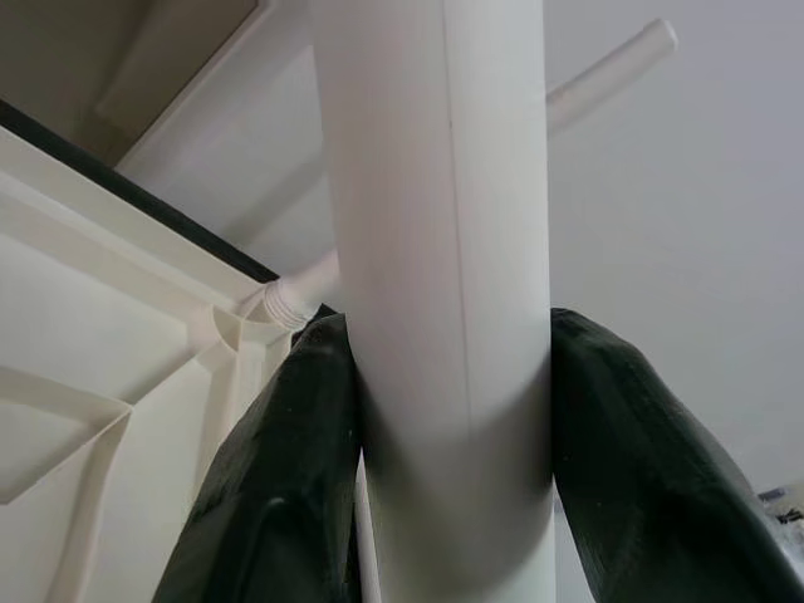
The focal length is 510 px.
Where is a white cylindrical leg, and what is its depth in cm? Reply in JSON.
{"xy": [431, 84], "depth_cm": 6.5}
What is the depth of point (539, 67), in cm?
7.3
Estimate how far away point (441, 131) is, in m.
0.07
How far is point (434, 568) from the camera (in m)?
0.08
